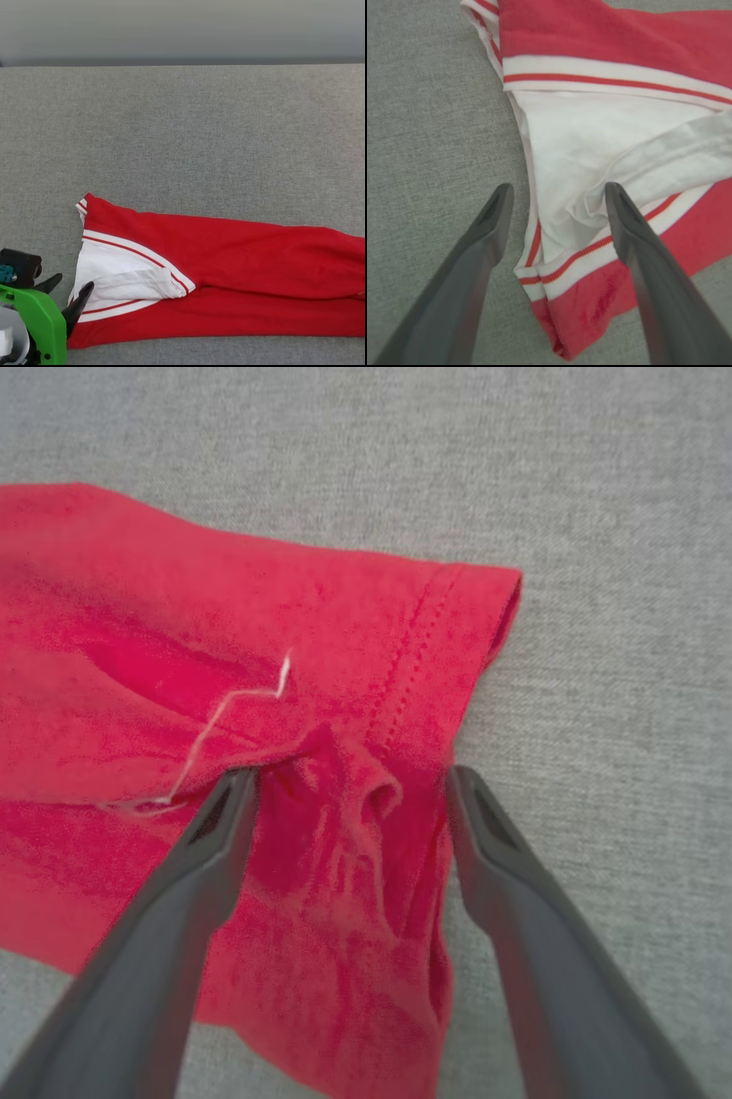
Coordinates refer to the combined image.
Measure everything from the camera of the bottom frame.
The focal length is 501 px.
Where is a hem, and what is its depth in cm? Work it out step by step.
Position in the image: (439, 631)
Opposite edges: (398, 757), (487, 567)
Size in the image = √((487 - 398)² + (757 - 567)²) = 210 px
True size ≈ 4.5 cm
Depth = focal length × true size / size in the image = 501 × 4.5 / 210 = 10.7 cm
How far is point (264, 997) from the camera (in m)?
0.118
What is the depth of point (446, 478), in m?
0.130
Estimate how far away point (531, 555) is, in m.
0.120
